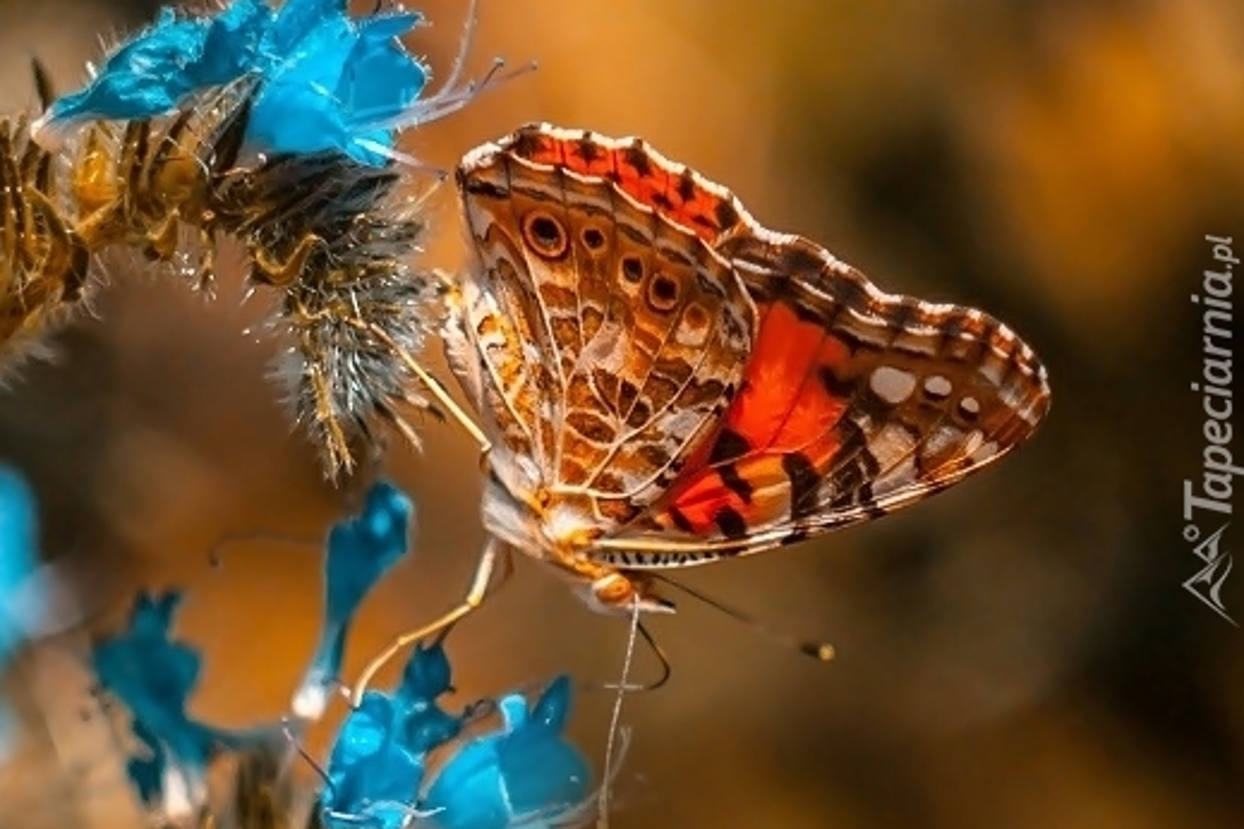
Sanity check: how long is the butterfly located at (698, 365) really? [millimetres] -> Roughly 32 millimetres at its longest.
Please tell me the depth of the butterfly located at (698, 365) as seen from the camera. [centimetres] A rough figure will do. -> 24 centimetres.
